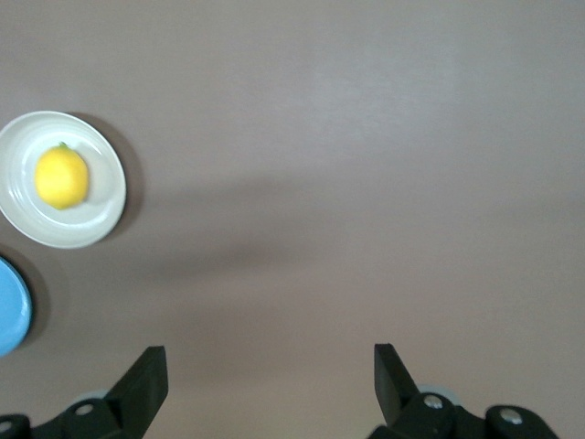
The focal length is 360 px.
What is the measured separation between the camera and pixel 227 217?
538 millimetres

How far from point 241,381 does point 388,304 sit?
280 mm

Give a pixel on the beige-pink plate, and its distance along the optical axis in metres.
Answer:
[102, 212], 0.527 metres

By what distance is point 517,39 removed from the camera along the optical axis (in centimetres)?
47.4

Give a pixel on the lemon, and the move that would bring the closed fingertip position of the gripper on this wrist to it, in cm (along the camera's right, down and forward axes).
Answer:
(61, 178), offset (-30.3, -11.7, 30.8)

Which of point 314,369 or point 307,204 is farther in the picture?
point 314,369

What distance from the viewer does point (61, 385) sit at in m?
0.61

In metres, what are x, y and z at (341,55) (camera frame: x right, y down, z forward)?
(0.064, -0.228, 0.485)

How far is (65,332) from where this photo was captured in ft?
1.93

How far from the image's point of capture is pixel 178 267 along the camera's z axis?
557 millimetres

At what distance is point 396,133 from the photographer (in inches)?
19.88

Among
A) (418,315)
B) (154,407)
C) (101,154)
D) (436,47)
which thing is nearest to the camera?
(154,407)

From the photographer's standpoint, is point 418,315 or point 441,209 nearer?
point 441,209

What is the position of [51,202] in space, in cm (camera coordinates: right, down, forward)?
(-33.5, -2.5, 48.2)

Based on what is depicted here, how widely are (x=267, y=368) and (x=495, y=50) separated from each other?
0.59 meters

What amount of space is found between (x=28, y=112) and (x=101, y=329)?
0.35 metres

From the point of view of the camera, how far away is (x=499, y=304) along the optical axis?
1.819ft

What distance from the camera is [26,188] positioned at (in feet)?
1.72

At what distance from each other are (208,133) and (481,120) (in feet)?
1.28
